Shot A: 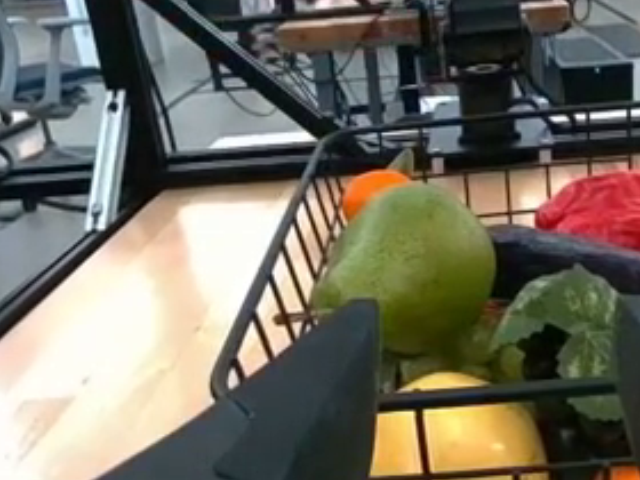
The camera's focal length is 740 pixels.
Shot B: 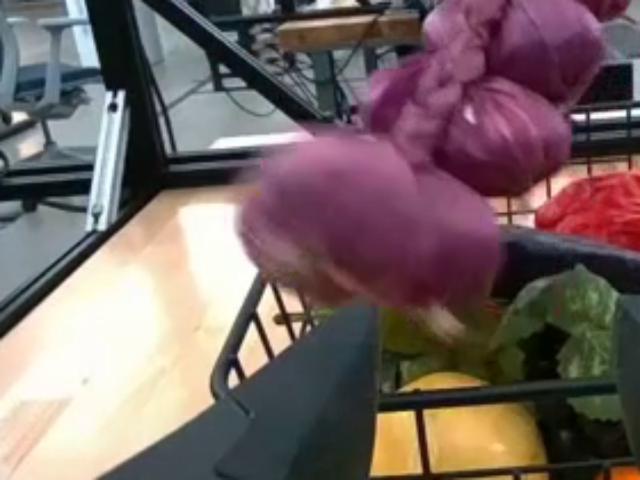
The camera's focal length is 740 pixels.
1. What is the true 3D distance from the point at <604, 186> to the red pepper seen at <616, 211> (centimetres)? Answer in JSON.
{"value_cm": 2.7}
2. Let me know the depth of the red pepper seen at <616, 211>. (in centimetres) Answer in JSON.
{"value_cm": 35.5}
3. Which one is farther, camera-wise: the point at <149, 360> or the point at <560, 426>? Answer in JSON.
{"value": "point at <149, 360>"}
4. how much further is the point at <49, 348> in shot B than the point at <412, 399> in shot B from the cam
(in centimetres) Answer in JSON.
{"value_cm": 33.3}
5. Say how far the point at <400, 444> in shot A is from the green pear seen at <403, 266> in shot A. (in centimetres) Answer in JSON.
{"value_cm": 7.7}
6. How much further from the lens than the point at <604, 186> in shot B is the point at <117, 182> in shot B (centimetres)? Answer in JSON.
{"value_cm": 39.4}
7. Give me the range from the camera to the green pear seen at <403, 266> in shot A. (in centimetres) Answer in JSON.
{"value_cm": 30.6}
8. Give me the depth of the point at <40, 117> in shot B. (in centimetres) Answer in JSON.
{"value_cm": 367.3}
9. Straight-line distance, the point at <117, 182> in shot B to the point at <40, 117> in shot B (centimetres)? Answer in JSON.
{"value_cm": 314.6}
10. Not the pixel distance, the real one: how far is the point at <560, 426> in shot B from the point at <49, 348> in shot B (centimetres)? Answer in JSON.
{"value_cm": 38.1}
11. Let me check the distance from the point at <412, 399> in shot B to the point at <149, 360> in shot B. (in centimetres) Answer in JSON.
{"value_cm": 32.5}
